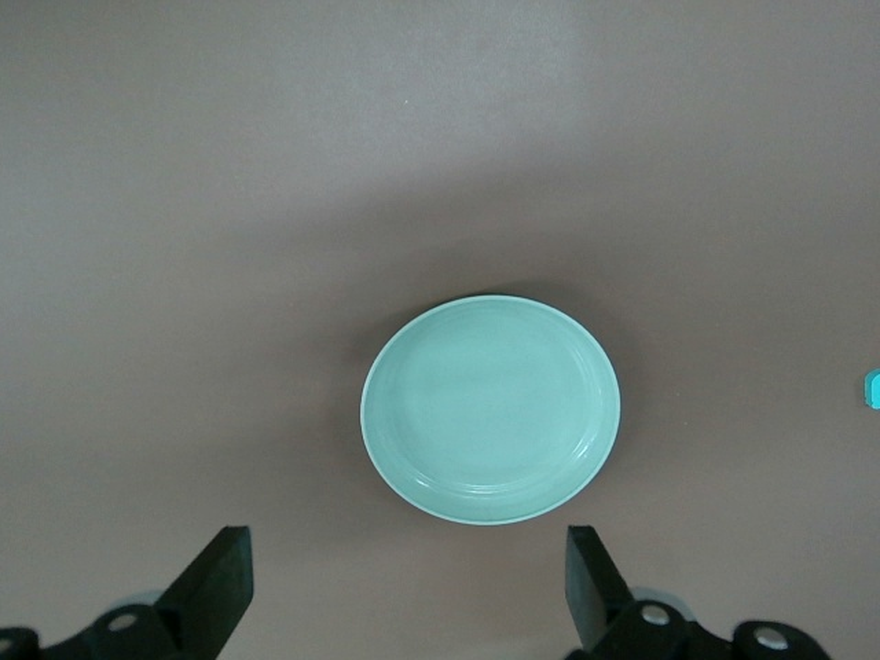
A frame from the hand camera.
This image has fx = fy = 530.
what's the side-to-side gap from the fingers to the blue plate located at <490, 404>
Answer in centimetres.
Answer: 5 cm right, roughly.
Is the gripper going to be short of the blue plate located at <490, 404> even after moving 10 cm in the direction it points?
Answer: yes
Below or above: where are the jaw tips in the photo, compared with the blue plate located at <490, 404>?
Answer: In the photo, the jaw tips are below the blue plate located at <490, 404>.
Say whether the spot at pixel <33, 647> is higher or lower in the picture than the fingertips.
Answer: In the picture, the spot at pixel <33, 647> appears lower than the fingertips.
